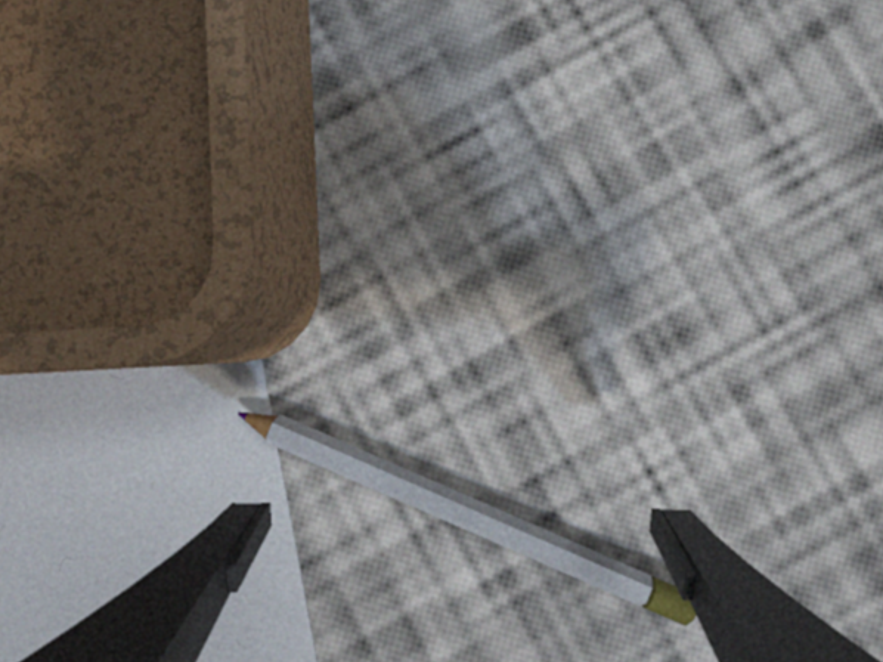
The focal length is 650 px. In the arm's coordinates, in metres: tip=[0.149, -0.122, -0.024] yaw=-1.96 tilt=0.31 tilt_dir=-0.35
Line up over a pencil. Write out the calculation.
Pencil: at (473, 516)
Going straight down, the gripper lands at: (462, 485)
Error right in the image ≈ 0.004 m
Error up in the image ≈ -0.006 m
Image right, in the arm's axes = (cos(yaw), sin(yaw)) = (cos(-1.96), sin(-1.96)) = (-0.379, -0.925)
Image up, in the arm's axes = (-sin(yaw), cos(yaw)) = (0.925, -0.379)
Move = error right * image right + error up * image up = 0.004 * (-0.379, -0.925) + (-0.006) * (0.925, -0.379) = (-0.007, -0.001) m
Goal = tip + move = (0.149, -0.122) + (-0.007, -0.001) = (0.142, -0.123) m
Distance to move = sqrt((-0.007)^2 + (-0.001)^2) = 0.007 m
Lined up before the move (within 0.02 m)? 0.007 < 0.02, so yes
